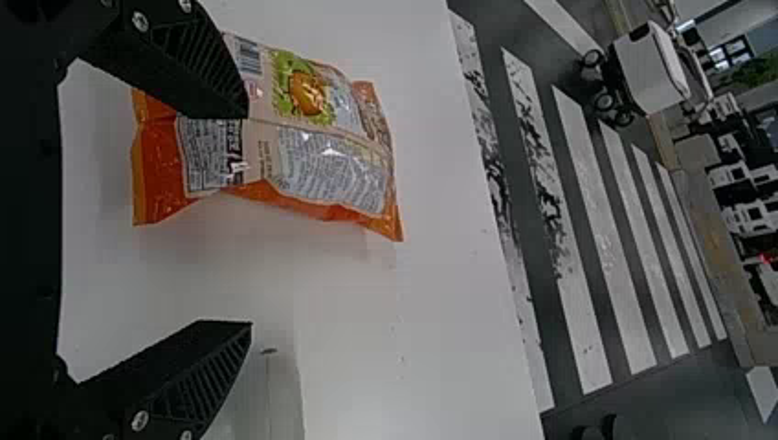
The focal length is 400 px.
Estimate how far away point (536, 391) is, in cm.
179.8
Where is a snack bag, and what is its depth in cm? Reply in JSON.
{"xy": [301, 158], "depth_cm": 28.4}
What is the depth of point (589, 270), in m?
2.604
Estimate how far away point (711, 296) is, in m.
4.815
